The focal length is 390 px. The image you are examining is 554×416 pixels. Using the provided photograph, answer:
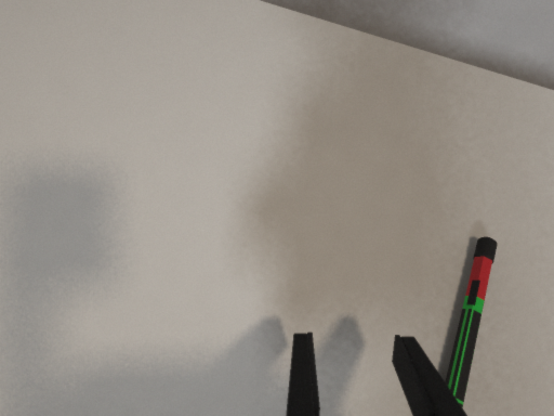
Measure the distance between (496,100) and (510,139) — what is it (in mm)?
30

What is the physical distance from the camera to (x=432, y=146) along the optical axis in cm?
20.2

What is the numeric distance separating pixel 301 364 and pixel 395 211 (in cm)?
9.5

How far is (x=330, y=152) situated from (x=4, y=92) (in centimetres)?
14.8

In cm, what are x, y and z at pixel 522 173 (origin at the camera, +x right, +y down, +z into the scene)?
(12.8, -1.8, 20.4)

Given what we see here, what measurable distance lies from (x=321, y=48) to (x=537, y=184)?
138 millimetres

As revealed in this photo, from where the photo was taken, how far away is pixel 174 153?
171mm

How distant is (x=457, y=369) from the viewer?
13.8cm

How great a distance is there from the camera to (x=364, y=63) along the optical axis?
0.744ft

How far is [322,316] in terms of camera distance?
14.6 cm

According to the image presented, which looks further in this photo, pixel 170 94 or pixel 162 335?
pixel 170 94

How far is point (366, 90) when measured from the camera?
21.5 centimetres

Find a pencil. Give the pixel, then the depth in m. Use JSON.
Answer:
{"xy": [471, 319], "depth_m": 0.148}

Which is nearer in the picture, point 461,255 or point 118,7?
point 461,255

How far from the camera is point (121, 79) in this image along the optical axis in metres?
0.187

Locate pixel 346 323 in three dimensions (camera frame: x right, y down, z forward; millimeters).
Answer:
(26, 43, 146)

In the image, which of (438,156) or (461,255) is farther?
(438,156)

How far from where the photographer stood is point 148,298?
5.42 inches
